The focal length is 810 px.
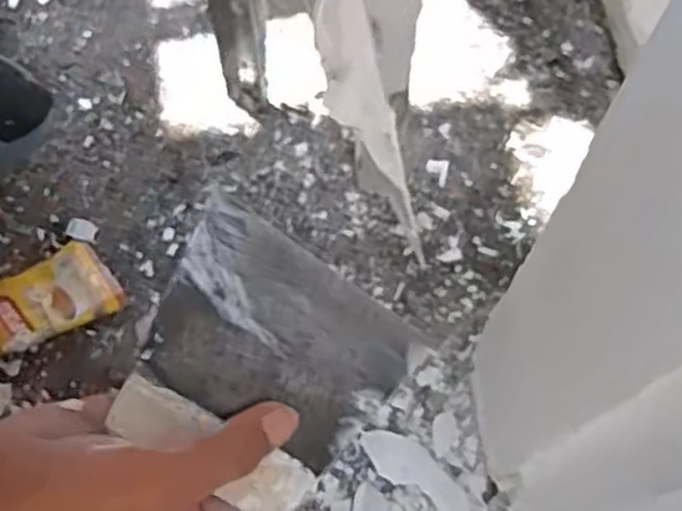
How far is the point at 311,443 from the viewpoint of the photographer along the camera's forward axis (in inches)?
12.60

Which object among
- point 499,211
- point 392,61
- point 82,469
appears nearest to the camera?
point 82,469

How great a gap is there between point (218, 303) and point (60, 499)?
0.091 metres

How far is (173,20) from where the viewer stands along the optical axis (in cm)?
71.3

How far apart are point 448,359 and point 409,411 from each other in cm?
4.5

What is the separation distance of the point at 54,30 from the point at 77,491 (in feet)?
1.794

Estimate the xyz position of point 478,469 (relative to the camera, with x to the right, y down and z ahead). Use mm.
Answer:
(91, 142, 534)

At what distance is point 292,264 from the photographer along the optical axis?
0.318m

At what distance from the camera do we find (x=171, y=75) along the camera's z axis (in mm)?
694

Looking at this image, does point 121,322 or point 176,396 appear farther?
point 121,322

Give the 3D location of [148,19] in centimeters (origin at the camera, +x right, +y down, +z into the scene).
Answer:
(-17.0, -20.8, 71.4)

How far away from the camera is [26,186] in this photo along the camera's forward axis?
0.651 metres

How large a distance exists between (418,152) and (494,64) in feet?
0.353

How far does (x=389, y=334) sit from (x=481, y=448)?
23.9 centimetres

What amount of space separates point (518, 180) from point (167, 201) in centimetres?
27.8

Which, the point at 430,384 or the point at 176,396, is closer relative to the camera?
the point at 176,396

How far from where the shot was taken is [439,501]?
1.741ft

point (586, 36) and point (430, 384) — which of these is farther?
point (586, 36)

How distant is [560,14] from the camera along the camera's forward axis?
0.703m

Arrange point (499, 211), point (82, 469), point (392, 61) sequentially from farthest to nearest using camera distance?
point (499, 211) > point (392, 61) > point (82, 469)

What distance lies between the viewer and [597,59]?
674 millimetres

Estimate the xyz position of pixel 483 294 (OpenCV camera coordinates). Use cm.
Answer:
(10.3, 2.9, 59.5)

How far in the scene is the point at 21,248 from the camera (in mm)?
631
